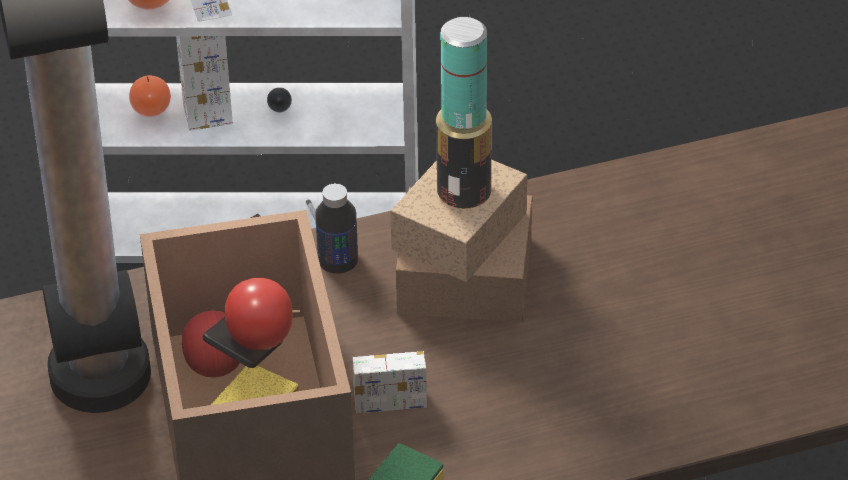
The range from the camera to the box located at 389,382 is 3.12 m.
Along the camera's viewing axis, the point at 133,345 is 3.12 m out.
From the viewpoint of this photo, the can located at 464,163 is 3.14 m away.
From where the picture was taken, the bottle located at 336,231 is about 3.27 m away.
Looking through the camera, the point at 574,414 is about 3.15 m away.
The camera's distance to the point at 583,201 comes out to 3.41 m.
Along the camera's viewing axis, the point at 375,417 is 3.15 m out.
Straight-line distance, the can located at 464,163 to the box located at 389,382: 0.27 m.
